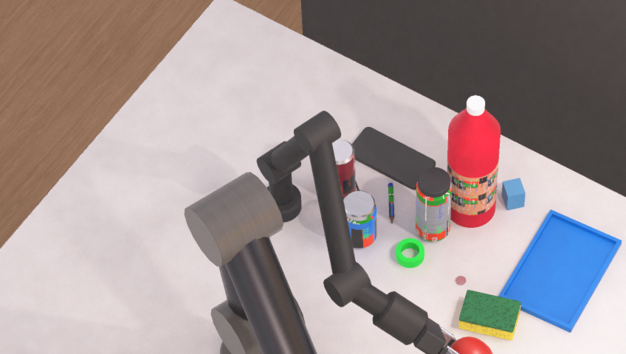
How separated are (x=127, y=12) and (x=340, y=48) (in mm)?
877

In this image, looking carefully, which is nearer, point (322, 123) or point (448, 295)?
point (322, 123)

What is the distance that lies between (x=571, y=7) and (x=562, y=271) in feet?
1.772

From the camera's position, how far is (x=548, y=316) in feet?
12.549

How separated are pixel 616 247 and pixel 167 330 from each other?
79.0 cm

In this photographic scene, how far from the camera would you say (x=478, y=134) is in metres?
3.739

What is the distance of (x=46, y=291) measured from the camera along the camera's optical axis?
389.7 centimetres

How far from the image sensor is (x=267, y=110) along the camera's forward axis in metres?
4.102

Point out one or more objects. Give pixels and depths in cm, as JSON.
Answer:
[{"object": "jar", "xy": [433, 204], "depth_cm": 382.8}, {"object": "tray", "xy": [561, 270], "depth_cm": 388.7}]

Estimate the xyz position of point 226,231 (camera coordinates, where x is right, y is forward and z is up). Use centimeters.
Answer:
(-13.3, 345.0, -8.3)

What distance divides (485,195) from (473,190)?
3.1cm

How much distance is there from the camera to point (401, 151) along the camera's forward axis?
403.2 centimetres

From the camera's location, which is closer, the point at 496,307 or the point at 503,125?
the point at 496,307

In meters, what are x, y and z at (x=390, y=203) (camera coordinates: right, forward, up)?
(0.136, 3.969, -0.046)

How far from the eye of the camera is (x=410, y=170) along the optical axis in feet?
13.149

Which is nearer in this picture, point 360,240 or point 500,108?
point 360,240

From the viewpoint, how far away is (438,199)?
3819 mm

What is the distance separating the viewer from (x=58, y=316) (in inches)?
152.27
